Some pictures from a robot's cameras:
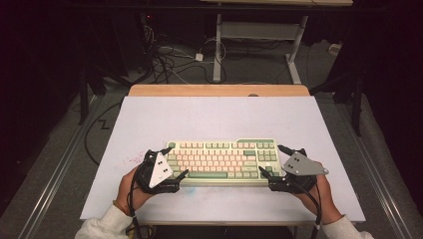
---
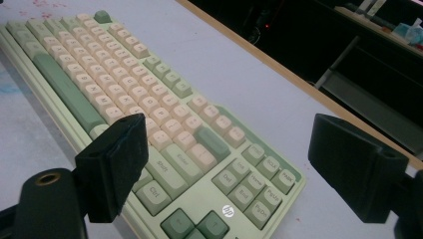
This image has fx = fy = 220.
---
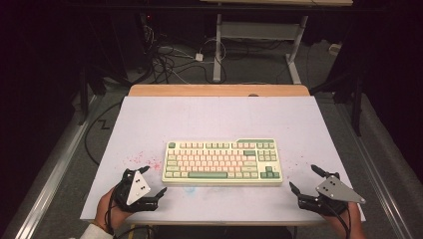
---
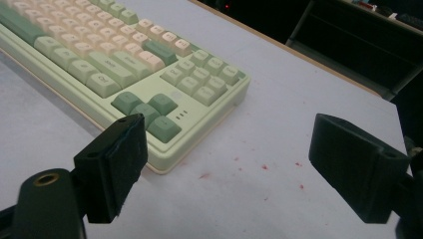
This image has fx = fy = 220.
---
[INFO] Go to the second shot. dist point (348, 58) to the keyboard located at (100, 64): 160 cm.
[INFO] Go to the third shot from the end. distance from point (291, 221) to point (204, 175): 10 cm.
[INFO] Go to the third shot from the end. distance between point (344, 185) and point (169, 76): 22 cm.
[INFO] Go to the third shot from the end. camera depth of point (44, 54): 23 cm.
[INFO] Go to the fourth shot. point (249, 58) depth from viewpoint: 37 cm.
